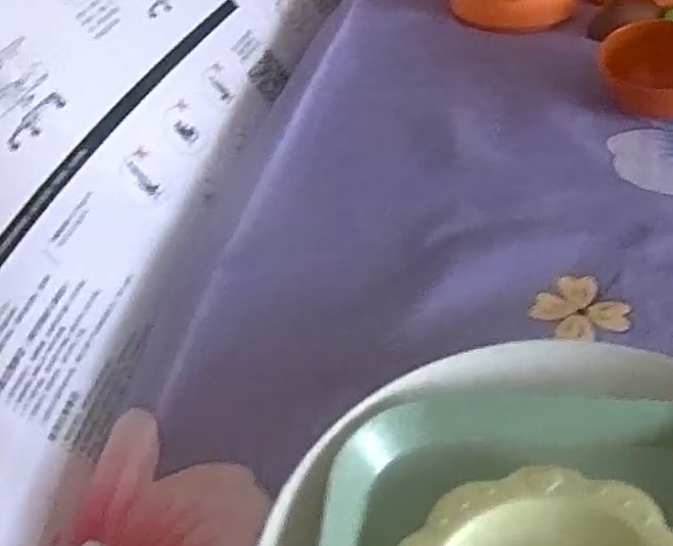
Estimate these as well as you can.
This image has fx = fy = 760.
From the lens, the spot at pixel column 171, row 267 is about 0.390 m away.
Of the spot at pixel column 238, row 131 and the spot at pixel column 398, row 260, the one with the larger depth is the spot at pixel column 238, row 131.
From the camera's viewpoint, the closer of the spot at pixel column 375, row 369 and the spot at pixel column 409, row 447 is the spot at pixel column 409, row 447.
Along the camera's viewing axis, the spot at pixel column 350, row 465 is 0.245 m out.
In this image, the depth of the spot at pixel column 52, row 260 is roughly 0.342 m.
